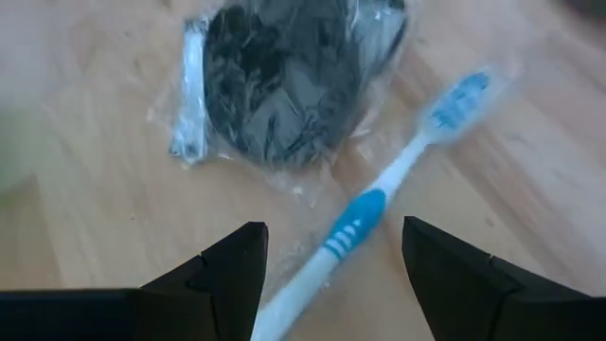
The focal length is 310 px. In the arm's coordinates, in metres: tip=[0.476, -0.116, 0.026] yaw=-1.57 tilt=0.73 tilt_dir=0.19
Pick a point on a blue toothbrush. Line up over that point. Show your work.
Blue toothbrush: pixel (365, 223)
Where the gripper would land: (337, 235)
Gap right in the image ≈ 0.012 m
Gap up in the image ≈ 0.005 m
Image right, in the arm's axes = (cos(yaw), sin(yaw)) = (cos(-1.57), sin(-1.57)) = (0.001, -1.000)
Image up, in the arm's axes = (-sin(yaw), cos(yaw)) = (1.000, 0.001)
Move = gap right × image right + gap up × image up = 0.012 × (0.001, -1.000) + 0.005 × (1.000, 0.001) = (0.005, -0.012) m
New position = tip + move = (0.476, -0.116) + (0.005, -0.012) = (0.481, -0.128) m
Distance to move = √(0.005² + (-0.012)²) = 0.013 m
Lined up already (within 0.02 m)? 0.013 < 0.02, so yes
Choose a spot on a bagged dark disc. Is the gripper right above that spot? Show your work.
Bagged dark disc: pixel (279, 77)
Where the gripper would land: (337, 235)
Gap right in the image ≈ -0.025 m
Gap up in the image ≈ 0.078 m
Image right, in the arm's axes = (cos(yaw), sin(yaw)) = (cos(-1.57), sin(-1.57)) = (0.001, -1.000)
Image up, in the arm's axes = (-sin(yaw), cos(yaw)) = (1.000, 0.001)
Move = gap right × image right + gap up × image up = -0.025 × (0.001, -1.000) + 0.078 × (1.000, 0.001) = (0.078, 0.025) m
New position = tip + move = (0.476, -0.116) + (0.078, 0.025) = (0.554, -0.091) m
Distance to move = √(0.078² + 0.025²) = 0.082 m
Lined up (within 0.02 m)? 0.082 ≥ 0.02, so no
